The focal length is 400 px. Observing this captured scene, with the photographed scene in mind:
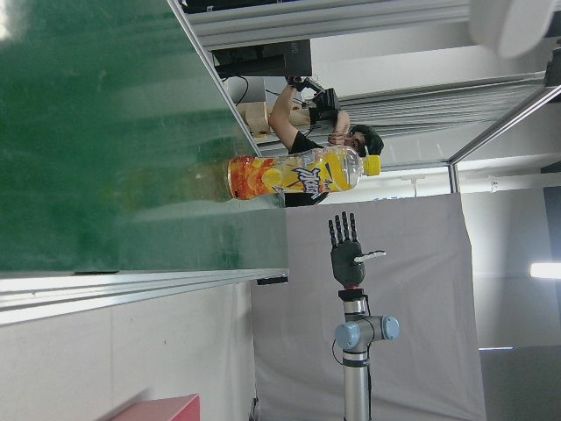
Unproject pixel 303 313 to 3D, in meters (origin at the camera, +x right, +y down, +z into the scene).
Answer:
(0.093, 0.436, 1.701)

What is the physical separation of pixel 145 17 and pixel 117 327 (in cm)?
49.5

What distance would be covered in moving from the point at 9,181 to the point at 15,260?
32 millimetres

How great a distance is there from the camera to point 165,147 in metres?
0.333

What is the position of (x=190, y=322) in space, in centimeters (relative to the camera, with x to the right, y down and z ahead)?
(-21.6, 26.7, 96.1)

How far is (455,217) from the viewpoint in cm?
170.3

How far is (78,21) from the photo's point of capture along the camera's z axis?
0.216m

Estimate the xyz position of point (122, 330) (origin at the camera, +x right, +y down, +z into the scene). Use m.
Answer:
(-0.257, 0.194, 0.652)

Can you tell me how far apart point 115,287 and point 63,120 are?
0.332 feet

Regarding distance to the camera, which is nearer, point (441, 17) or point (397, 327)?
point (441, 17)

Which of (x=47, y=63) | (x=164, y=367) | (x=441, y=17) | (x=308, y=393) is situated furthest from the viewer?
(x=308, y=393)

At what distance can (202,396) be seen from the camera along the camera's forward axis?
100.6 cm

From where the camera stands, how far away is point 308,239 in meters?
1.740

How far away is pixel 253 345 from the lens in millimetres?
1718

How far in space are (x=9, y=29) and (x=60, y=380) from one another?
464 millimetres

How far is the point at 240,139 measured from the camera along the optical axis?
2.270 feet

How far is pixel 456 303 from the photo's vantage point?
1653 millimetres

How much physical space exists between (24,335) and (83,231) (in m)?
0.319

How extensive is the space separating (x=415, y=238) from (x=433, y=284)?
0.665 feet

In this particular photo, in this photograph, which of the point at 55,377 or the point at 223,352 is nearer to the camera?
the point at 55,377

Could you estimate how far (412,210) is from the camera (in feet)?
5.657

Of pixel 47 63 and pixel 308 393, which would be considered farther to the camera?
pixel 308 393

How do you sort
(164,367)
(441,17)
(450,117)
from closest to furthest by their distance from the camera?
(441,17), (164,367), (450,117)
